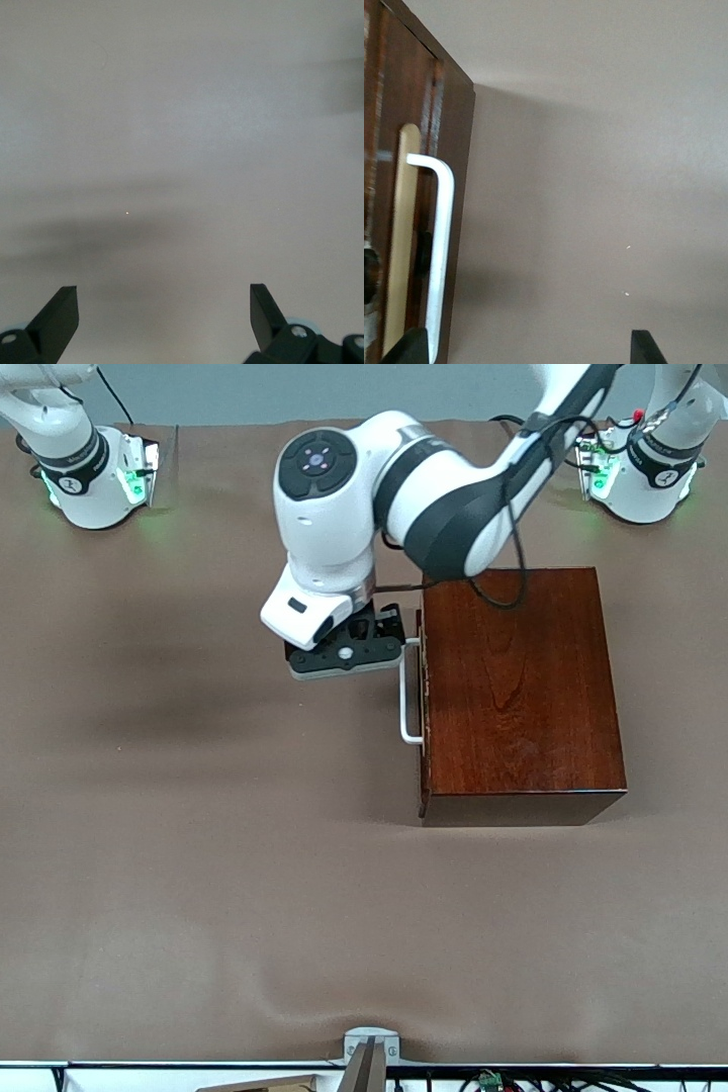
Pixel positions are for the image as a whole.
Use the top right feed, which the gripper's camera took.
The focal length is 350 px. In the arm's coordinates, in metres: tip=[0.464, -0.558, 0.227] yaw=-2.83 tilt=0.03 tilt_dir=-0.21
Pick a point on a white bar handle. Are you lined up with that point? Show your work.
White bar handle: pixel (439, 241)
Where the gripper would land: (548, 256)
Offset right in the picture ≈ -0.071 m
Offset up in the picture ≈ 0.041 m
Picture right, in the arm's axes = (cos(yaw), sin(yaw)) = (cos(-2.83), sin(-2.83)) = (-0.952, -0.307)
Picture up, in the arm's axes = (-sin(yaw), cos(yaw)) = (0.307, -0.952)
Move = offset right × picture right + offset up × picture up = -0.071 × (-0.952, -0.307) + 0.041 × (0.307, -0.952) = (0.080, -0.017) m
New position = tip + move = (0.464, -0.558) + (0.080, -0.017) = (0.544, -0.575) m
Length of the move = √(0.080² + (-0.017)²) = 0.082 m
Lined up (within 0.02 m)? 0.082 ≥ 0.02, so no
